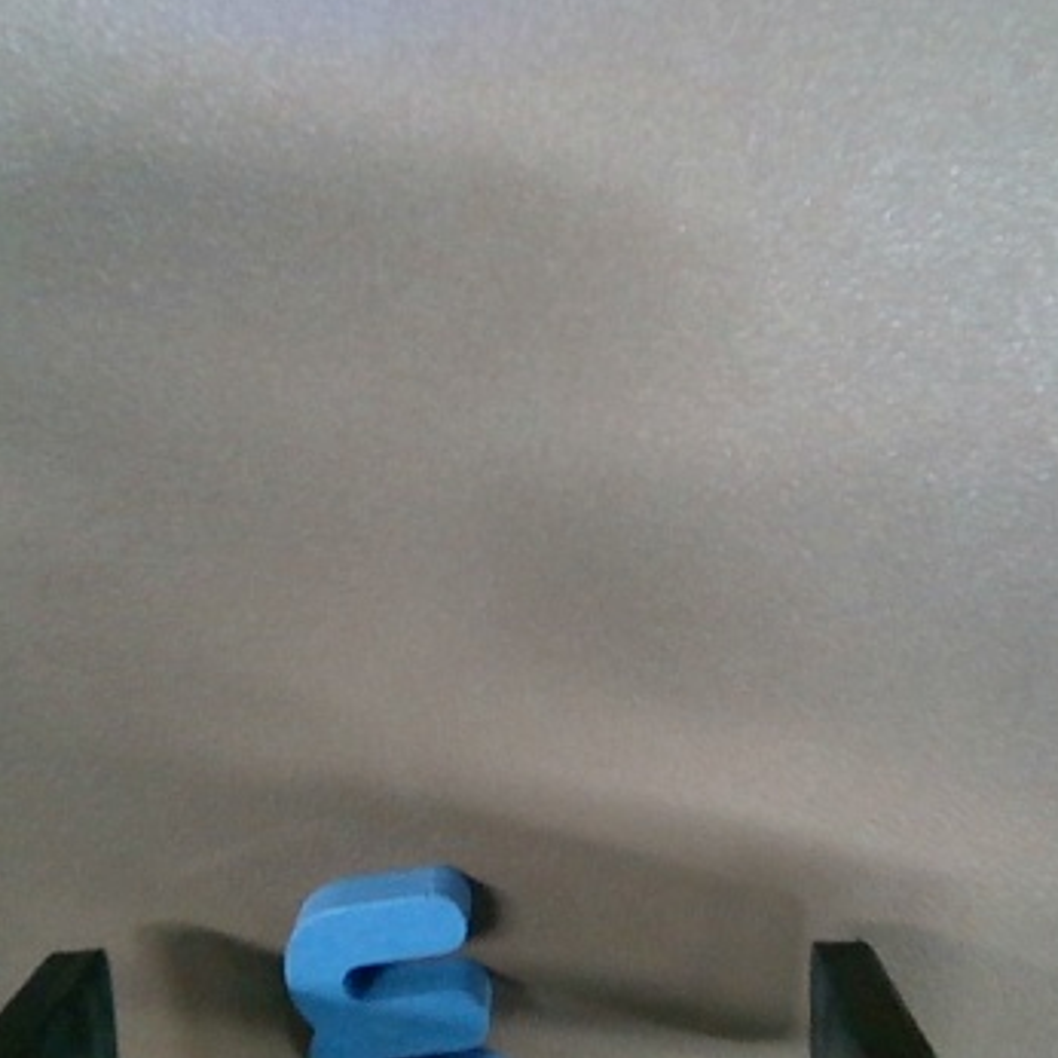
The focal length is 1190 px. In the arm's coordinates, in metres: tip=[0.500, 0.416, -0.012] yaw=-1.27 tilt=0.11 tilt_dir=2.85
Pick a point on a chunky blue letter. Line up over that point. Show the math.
Chunky blue letter: at (392, 1013)
Going straight down, the gripper lands at: (464, 961)
Offset right in the picture ~ -0.007 m
Offset up in the picture ~ 0.003 m
Picture right, in the arm's axes = (cos(yaw), sin(yaw)) = (cos(-1.27), sin(-1.27)) = (0.296, -0.955)
Picture up, in the arm's axes = (-sin(yaw), cos(yaw)) = (0.955, 0.296)
Move = offset right * picture right + offset up * picture up = -0.007 * (0.296, -0.955) + 0.003 * (0.955, 0.296) = (0.001, 0.008) m
Target = tip + move = (0.500, 0.416) + (0.001, 0.008) = (0.501, 0.424) m
Distance to move = sqrt(0.001**2 + 0.008**2) = 0.008 m
Lined up before moving (within 0.02 m)? 0.008 < 0.02, so yes
